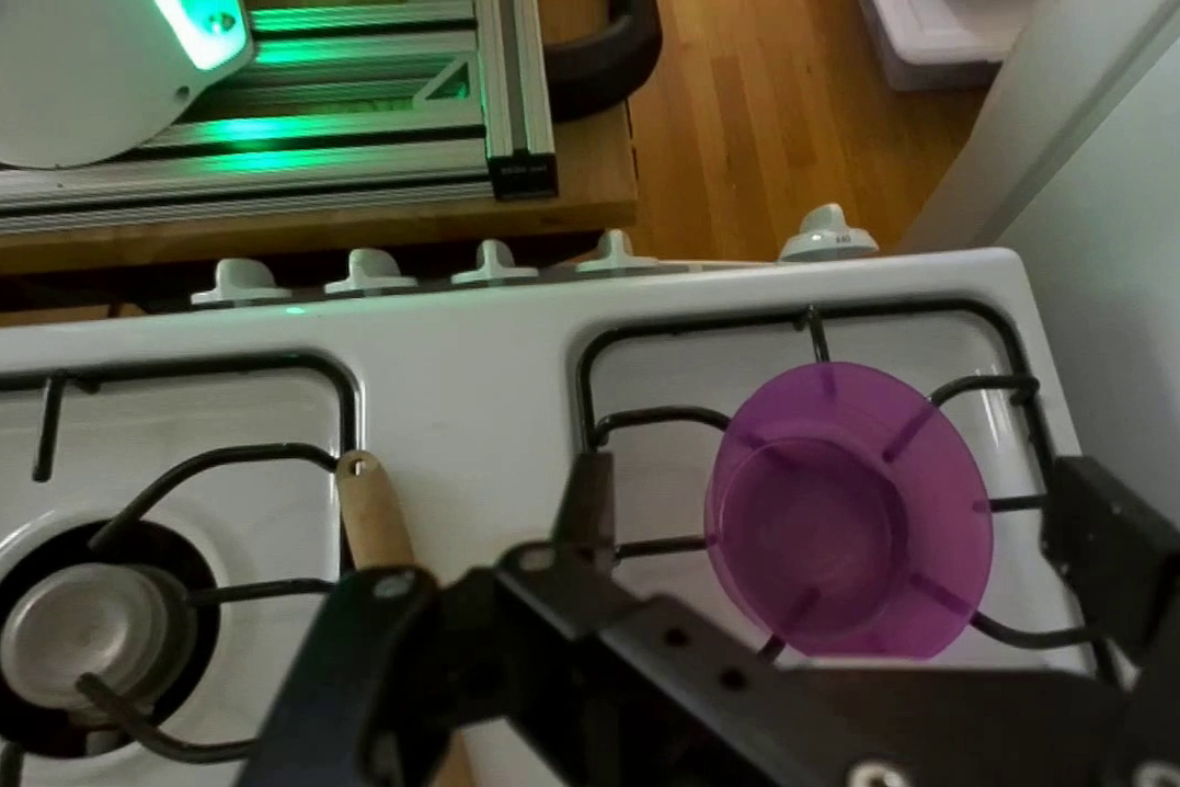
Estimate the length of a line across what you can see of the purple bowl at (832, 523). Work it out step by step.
Actual size: about 12.0 cm
Edges: (705, 506), (990, 513)
Apparent size = sqrt((990 - 705)^2 + (513 - 506)^2) = 285 px
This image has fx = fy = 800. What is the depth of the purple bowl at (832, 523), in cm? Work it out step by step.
Distance = focal length * actual size / apparent size = 800 * 12.0 / 285 = 33.7 cm
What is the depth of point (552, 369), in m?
0.39
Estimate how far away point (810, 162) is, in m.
1.57
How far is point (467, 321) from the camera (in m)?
0.40
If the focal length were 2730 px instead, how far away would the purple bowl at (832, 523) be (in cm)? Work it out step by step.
Distance = focal length * actual size / apparent size = 2730 * 12.0 / 285 = 114.9 cm
